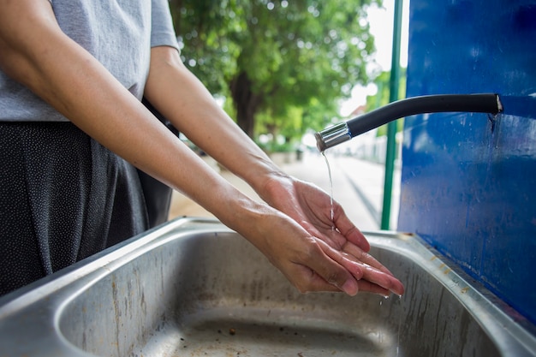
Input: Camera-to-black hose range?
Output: 0.588 m
